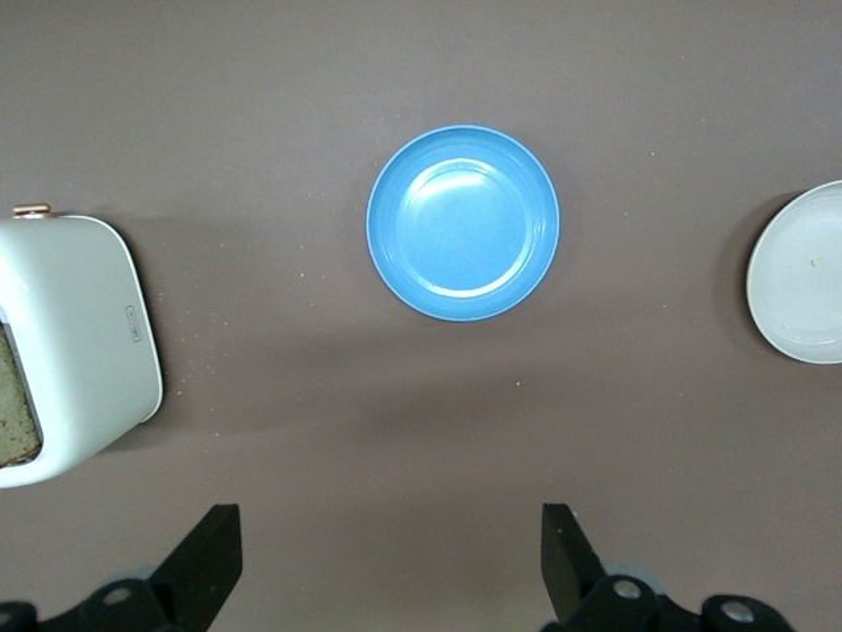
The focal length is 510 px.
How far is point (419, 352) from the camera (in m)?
0.57
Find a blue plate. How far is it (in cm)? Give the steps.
Position in the image: (463, 227)
Edges: (394, 292), (532, 154)
Apparent size = √((532 - 394)² + (292 - 154)²) = 195 px
True size ≈ 19.7 cm
Depth = focal length × true size / apparent size = 510 × 19.7 / 195 = 51.5 cm
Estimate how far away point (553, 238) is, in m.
0.53
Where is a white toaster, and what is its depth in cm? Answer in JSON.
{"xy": [74, 319], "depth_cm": 43.2}
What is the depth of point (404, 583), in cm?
63.1
